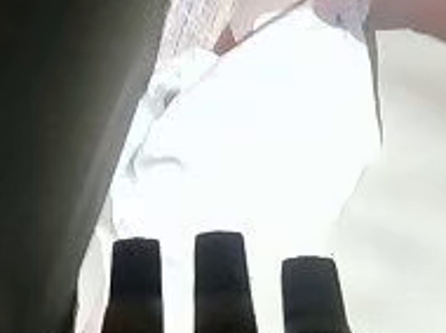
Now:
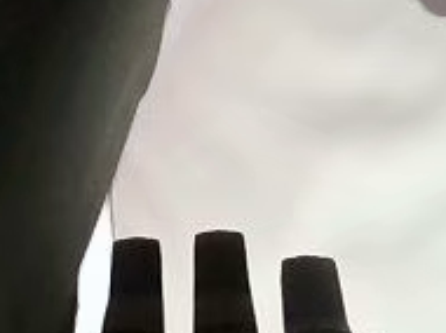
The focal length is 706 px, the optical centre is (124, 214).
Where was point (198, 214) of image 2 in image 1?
out of view
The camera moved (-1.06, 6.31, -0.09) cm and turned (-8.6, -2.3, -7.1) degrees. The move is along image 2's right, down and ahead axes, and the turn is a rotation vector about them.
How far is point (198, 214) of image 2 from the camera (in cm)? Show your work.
Match in image 1: out of view, so can't triangulate
Depth by eye ≈ 51.0 cm
